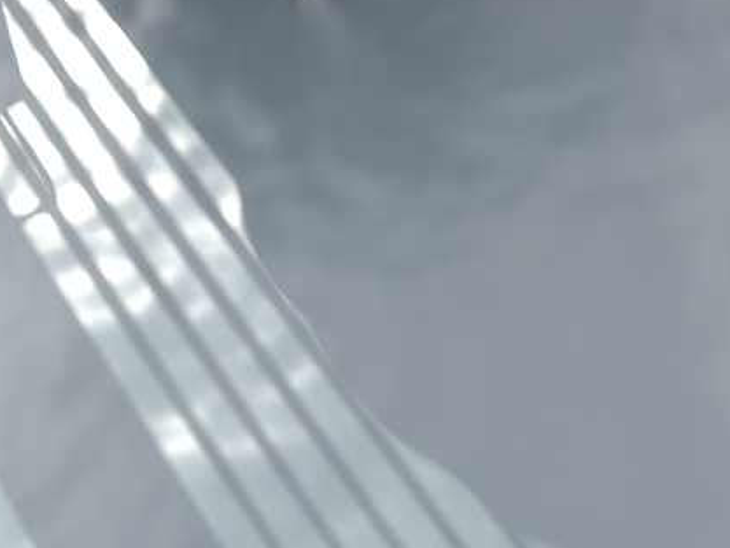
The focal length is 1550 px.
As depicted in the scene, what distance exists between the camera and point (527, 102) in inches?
125

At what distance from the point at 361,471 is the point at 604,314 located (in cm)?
54

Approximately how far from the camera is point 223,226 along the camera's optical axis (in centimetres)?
323

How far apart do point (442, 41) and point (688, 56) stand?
0.53 m

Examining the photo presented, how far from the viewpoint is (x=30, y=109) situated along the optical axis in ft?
11.4

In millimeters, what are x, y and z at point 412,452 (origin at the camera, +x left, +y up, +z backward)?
(-89, -328, -2902)

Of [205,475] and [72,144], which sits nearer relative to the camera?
[205,475]

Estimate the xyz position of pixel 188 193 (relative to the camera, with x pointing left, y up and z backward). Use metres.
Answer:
(0.37, 0.17, -3.28)

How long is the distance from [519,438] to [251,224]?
74 centimetres

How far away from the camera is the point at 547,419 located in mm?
2864

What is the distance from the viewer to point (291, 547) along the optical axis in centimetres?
288

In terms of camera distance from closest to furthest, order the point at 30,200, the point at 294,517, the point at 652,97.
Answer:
the point at 294,517 → the point at 652,97 → the point at 30,200

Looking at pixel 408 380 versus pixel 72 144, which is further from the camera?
pixel 72 144

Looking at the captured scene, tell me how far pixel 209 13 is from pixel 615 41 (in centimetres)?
93

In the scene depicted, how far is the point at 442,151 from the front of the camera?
318cm

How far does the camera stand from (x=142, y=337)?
3.15 meters

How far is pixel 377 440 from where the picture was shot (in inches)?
115

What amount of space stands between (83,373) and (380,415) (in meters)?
0.63

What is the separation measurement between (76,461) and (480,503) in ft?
2.63

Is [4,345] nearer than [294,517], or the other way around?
[294,517]

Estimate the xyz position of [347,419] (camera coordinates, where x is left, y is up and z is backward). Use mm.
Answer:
(32, -272, -2964)

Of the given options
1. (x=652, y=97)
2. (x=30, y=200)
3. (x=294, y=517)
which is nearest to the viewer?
(x=294, y=517)

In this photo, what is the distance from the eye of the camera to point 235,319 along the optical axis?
3.12 m
